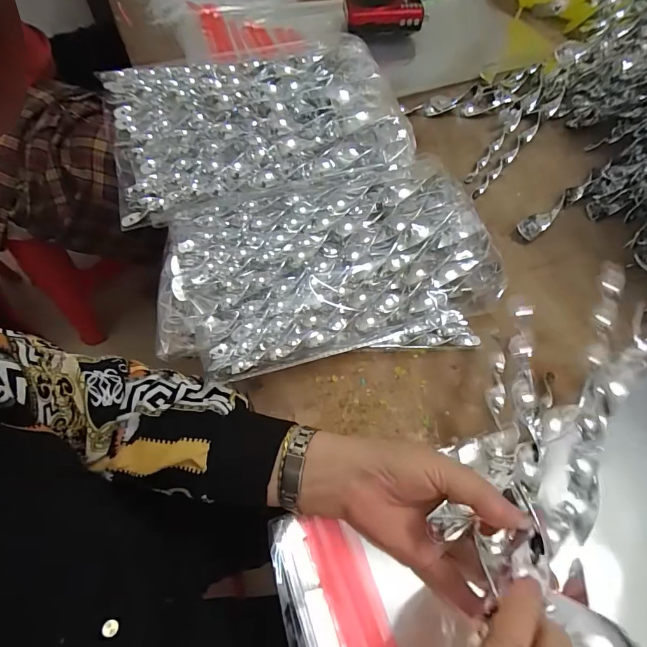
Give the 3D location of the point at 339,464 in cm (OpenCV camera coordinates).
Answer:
(1.1, 9.9, 29.7)

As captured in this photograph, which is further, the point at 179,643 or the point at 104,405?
the point at 179,643

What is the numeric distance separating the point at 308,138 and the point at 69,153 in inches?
18.41

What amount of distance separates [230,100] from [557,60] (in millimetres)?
504

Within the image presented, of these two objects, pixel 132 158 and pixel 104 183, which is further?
pixel 104 183

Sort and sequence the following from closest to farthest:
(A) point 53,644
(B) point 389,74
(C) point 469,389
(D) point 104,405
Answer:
1. (D) point 104,405
2. (C) point 469,389
3. (A) point 53,644
4. (B) point 389,74

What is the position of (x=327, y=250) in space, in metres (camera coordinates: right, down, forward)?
(0.004, -0.071, 0.411)

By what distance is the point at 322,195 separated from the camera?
0.442 metres

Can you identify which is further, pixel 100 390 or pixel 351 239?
pixel 351 239

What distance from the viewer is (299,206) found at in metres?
0.437

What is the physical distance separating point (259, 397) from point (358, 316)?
0.121 metres

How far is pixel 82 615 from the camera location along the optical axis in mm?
504

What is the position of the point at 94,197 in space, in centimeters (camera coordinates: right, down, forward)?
(-38.4, -21.2, 69.6)

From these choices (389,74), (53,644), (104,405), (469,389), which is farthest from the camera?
(389,74)

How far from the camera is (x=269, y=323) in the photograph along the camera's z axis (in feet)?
1.177

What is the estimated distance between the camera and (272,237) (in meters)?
0.399

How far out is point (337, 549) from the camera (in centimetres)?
32.6

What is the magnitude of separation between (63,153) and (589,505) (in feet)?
2.693

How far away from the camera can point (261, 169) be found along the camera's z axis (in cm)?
44.2

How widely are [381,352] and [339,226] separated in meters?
0.131

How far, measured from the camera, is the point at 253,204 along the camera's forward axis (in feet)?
1.449

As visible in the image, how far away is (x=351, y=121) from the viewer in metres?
0.444

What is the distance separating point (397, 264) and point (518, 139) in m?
0.339
